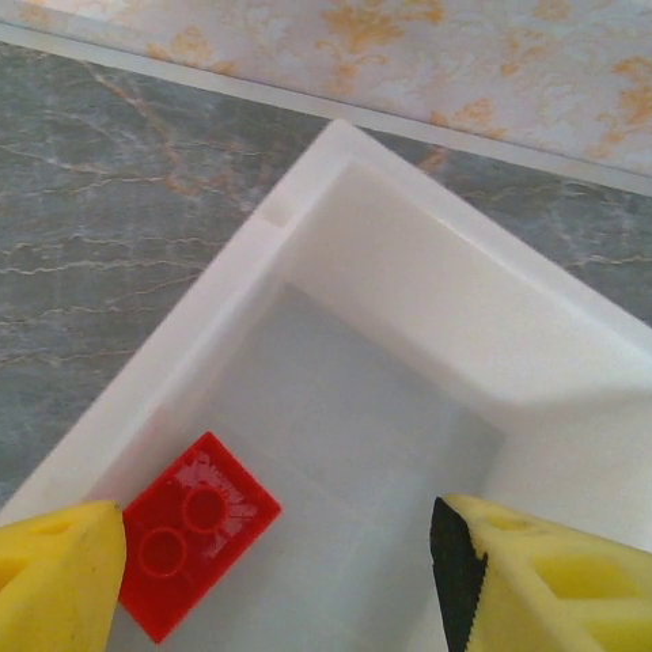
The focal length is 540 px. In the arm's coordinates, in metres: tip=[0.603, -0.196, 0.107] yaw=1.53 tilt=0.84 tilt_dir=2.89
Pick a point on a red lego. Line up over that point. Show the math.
Red lego: pixel (190, 523)
Spot straight below the gripper: (237, 527)
Offset right in the picture ≈ -0.012 m
Offset up in the picture ≈ 0.001 m
Picture right, in the arm's axes = (cos(yaw), sin(yaw)) = (cos(1.53), sin(1.53)) = (0.041, 0.999)
Picture up, in the arm's axes = (-sin(yaw), cos(yaw)) = (-0.999, 0.041)
Move = offset right × picture right + offset up × picture up = -0.012 × (0.041, 0.999) + 0.001 × (-0.999, 0.041) = (-0.001, -0.012) m
Goal = tip + move = (0.603, -0.196) + (-0.001, -0.012) = (0.602, -0.208) m
Distance to move = √((-0.001)² + (-0.012)²) = 0.012 m
Lined up before moving (within 0.02 m)? 0.012 < 0.02, so yes
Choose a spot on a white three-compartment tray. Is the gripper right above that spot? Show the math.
White three-compartment tray: pixel (385, 353)
Spot straight below the gripper: (237, 527)
Offset right in the picture ≈ 0.059 m
Offset up in the picture ≈ 0.059 m
Picture right, in the arm's axes = (cos(yaw), sin(yaw)) = (cos(1.53), sin(1.53)) = (0.041, 0.999)
Picture up, in the arm's axes = (-sin(yaw), cos(yaw)) = (-0.999, 0.041)
Move = offset right × picture right + offset up × picture up = 0.059 × (0.041, 0.999) + 0.059 × (-0.999, 0.041) = (-0.057, 0.061) m
Goal = tip + move = (0.603, -0.196) + (-0.057, 0.061) = (0.546, -0.135) m
Distance to move = √((-0.057)² + 0.061²) = 0.083 m
Lined up (within 0.02 m)? 0.083 ≥ 0.02, so no
